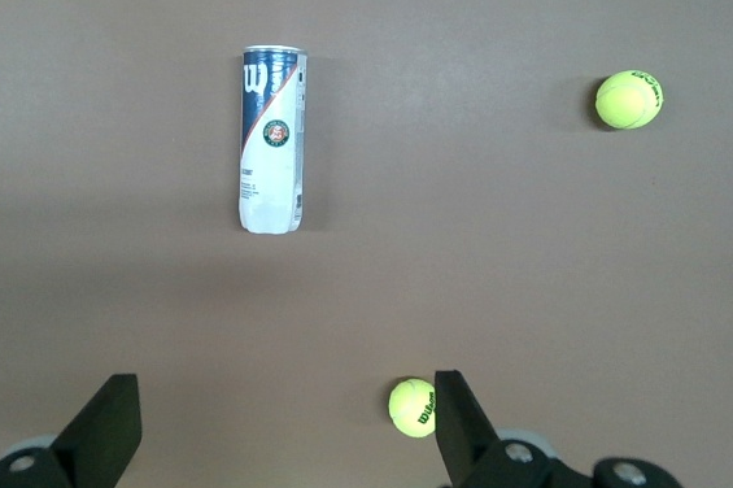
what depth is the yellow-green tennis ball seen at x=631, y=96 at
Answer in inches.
21.7 in.
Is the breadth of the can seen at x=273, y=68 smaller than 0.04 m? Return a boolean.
False
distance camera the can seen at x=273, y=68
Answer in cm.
53.9 cm.
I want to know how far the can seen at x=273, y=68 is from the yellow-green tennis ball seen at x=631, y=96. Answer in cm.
39.6 cm.
